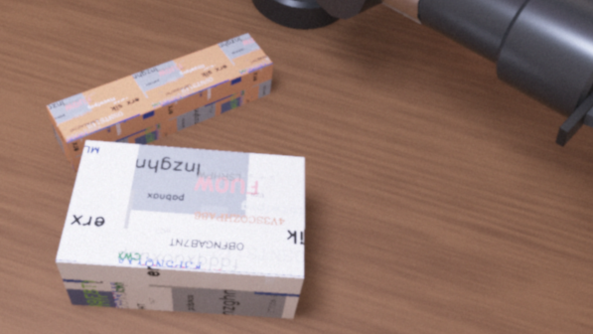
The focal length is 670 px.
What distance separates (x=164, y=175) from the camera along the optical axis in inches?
18.71

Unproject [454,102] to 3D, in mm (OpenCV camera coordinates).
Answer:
(151, -61, 644)

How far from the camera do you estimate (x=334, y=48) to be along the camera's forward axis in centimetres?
67.1

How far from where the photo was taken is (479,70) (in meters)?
0.675

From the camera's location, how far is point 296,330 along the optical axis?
48.8 centimetres

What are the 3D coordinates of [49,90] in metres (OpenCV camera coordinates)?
(-0.223, -0.068, 0.597)

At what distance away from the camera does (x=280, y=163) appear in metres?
0.493

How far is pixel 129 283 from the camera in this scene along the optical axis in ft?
1.478

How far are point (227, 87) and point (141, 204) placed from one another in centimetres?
16.1

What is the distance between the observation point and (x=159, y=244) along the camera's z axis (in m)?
0.442

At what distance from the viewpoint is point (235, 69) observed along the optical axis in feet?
1.909

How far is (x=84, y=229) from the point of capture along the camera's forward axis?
0.442 metres

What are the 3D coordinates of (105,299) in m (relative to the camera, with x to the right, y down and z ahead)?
(-0.136, 0.095, 0.471)
